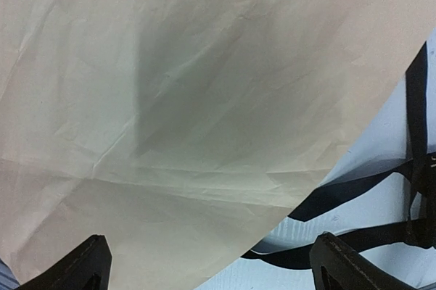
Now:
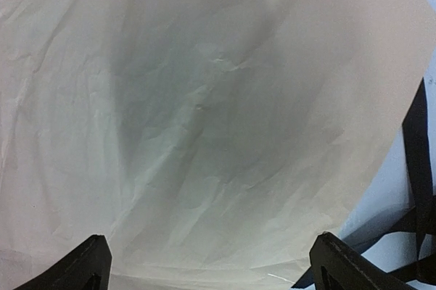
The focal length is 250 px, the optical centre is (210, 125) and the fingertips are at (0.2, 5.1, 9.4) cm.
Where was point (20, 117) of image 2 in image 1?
[55, 9]
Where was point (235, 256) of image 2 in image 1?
[252, 158]
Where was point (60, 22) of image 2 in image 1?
out of view
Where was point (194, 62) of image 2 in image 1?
out of view
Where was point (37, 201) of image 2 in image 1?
[47, 96]
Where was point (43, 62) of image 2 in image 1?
out of view
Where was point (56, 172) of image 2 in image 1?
[81, 63]
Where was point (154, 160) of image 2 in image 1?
[189, 57]
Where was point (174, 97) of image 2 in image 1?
[221, 4]
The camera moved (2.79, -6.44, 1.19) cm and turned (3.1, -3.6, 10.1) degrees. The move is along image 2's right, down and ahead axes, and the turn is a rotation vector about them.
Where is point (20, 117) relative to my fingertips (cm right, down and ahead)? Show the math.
Same point in image 1: (55, 9)
Lens distortion: too large to triangulate
Estimated depth ≈ 18.5 cm
Right of the camera ≈ -17.5 cm
Down from the camera ≈ -0.7 cm
Offset = (right, down, depth) - fingertips = (-17.5, -0.7, 18.5) - (0.2, 5.1, 9.4) = (-17.7, -5.8, 9.1) cm
Would closing now pinch that exact spot? no
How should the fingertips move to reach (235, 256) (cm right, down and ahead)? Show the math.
Same point in image 1: (252, 158)
Lens distortion: too large to triangulate
Estimated depth ≈ 17.6 cm
Right of the camera ≈ 2.0 cm
Down from the camera ≈ 10.1 cm
Offset = (right, down, depth) - fingertips = (2.0, 10.1, 17.6) - (0.2, 5.1, 9.4) = (1.8, 5.0, 8.2) cm
Would closing now pinch that exact spot? no
